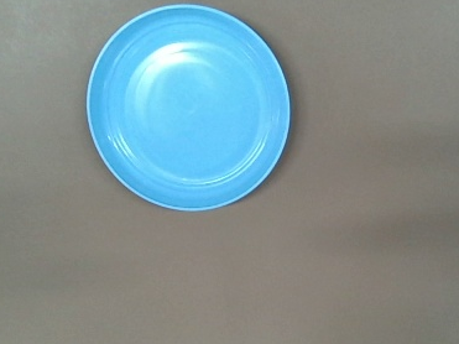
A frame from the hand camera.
The light-blue plate lies at roughly 48.0 cm from the camera.
Side to side, the width of the light-blue plate is about 19.9 cm.
